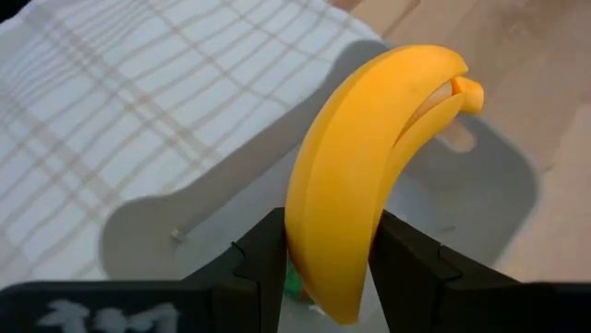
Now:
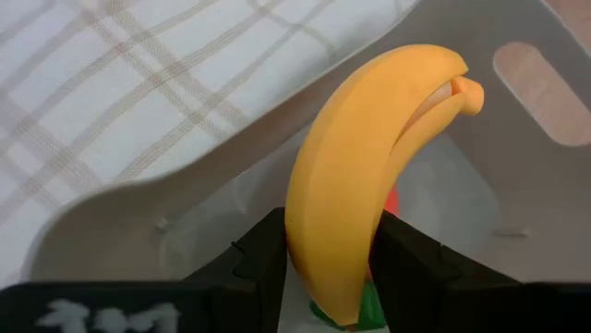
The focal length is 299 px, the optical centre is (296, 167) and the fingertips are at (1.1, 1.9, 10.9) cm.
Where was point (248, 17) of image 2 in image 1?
[234, 94]
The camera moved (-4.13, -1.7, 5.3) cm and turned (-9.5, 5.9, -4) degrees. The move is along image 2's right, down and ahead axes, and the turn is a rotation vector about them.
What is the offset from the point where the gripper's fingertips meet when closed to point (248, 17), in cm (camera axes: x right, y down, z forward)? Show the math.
In image 1: (234, 94)
Lens distortion: small
Without the rotation = (234, 94) rotated by (9.5, -5.9, 4) degrees = (204, 30)
Disparity in x = 204 - 248 = -44 px
Pixels from centre = 204 - 296 = -92 px
Depth = (focal length · move right - pixels from centre · move ahead) / disparity = (299 · (-4.13) - (-92) · 5.3) / (-44) = (-1234.87 - (-487.6)) / (-44) = -747.27 / (-44) = 17.0 cm
Right of the camera = (x - centre x) · depth / focal length = (248 - 296) · 17.0 / 299 = -2.7 cm
Down from the camera = (y - centre y) · depth / focal length = (17 - 167) · 17.0 / 299 = -8.5 cm
From the fingertips = (right, down, depth) - fingertips = (-2.7, -8.5, 17.0) - (1.1, 1.9, 10.9) = (-3.8, -10.4, 6.1) cm
Would closing now pinch that exact spot? no
